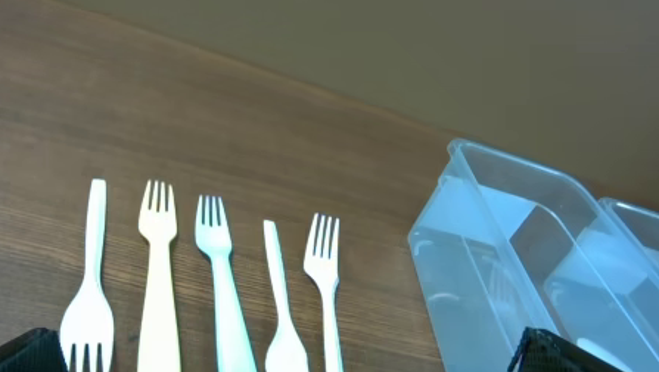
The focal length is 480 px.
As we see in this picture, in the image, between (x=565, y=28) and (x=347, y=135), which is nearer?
(x=347, y=135)

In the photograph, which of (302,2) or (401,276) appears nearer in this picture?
(401,276)

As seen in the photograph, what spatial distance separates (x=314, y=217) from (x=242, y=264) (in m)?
0.088

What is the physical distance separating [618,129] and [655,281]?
40.1 centimetres

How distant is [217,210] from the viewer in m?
0.360

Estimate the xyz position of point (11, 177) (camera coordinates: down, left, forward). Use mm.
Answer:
(-5, 214, 304)

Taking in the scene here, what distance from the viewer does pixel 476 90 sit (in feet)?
2.072

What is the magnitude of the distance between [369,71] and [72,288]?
17.46 inches

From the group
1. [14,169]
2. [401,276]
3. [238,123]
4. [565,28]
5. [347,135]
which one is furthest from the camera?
[565,28]

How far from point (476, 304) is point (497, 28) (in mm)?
389

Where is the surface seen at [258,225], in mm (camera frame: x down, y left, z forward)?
(30, 55, 369)

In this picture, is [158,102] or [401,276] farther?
[158,102]

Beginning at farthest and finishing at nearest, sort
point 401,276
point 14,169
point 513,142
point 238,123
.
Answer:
point 513,142 → point 238,123 → point 401,276 → point 14,169

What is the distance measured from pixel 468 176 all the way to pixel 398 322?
116 millimetres

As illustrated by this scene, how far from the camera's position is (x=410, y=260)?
1.345 feet

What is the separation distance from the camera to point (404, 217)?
458 mm

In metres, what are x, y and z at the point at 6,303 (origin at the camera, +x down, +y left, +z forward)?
(0.062, 0.172, 0.241)

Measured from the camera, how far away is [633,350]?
1.130 feet

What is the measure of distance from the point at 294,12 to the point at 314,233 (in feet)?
0.974

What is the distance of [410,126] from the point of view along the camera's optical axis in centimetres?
63.3

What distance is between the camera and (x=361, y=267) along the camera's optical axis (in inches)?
14.91

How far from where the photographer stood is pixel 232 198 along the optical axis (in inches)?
14.94

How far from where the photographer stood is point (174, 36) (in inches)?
22.13
